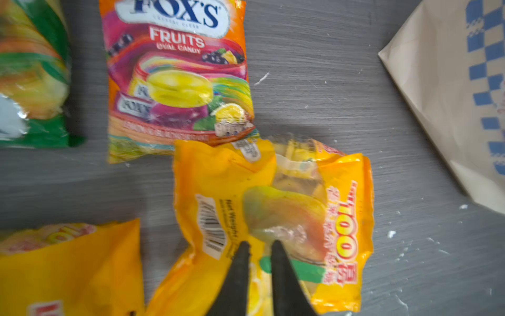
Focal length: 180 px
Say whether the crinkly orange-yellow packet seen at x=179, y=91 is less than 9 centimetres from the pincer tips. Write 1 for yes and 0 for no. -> 0
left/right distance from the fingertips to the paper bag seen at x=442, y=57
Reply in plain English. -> Approximately 20.2 centimetres to the right.
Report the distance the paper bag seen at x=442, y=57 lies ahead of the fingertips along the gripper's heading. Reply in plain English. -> About 15.2 centimetres.
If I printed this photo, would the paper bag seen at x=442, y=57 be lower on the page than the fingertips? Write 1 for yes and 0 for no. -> 0.
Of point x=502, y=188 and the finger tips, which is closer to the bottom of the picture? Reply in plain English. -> The finger tips are nearer the bottom of the picture than point x=502, y=188.
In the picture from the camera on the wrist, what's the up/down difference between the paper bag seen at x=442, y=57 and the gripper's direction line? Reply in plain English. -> Roughly 8.8 centimetres up.
